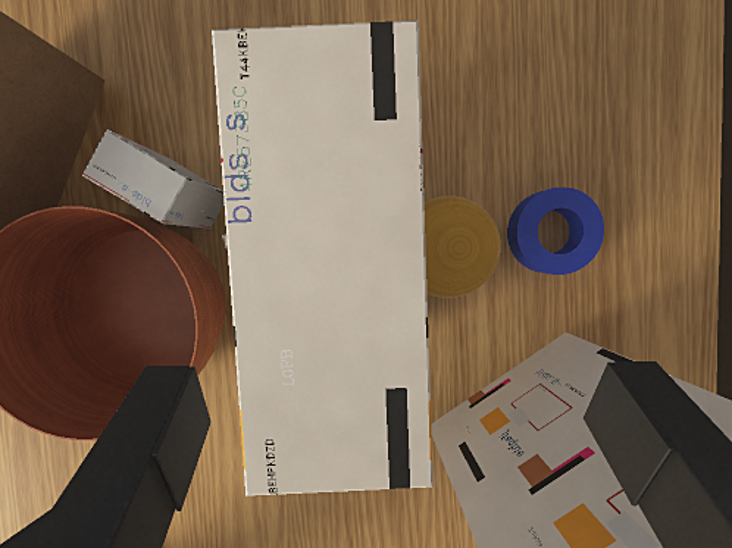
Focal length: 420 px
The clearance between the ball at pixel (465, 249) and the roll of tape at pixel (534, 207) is 21 mm.
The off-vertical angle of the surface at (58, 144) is 0 deg.
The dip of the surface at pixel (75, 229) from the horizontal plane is 83 deg.
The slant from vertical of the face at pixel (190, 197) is 0 deg.
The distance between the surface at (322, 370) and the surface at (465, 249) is 146 mm.
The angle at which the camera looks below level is 86 deg.
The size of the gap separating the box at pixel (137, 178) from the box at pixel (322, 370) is 51 mm.
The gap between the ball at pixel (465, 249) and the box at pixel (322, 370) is 7 mm.
